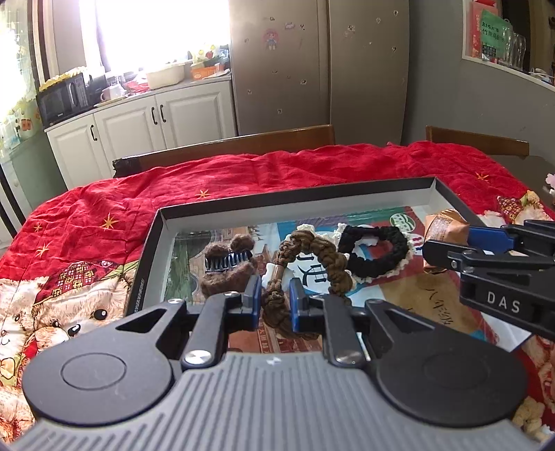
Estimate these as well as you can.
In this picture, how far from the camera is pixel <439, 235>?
0.166 metres
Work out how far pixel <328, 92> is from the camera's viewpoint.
1.102 metres
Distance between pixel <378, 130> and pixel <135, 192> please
1.268 metres
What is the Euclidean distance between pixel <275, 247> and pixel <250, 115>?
1.033 metres
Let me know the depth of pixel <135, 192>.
0.342 metres
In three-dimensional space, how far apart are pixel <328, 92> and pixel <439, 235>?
1.131 metres
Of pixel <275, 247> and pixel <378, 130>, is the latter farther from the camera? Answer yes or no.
Yes
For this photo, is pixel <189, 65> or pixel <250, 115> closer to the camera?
Pixel <250, 115>
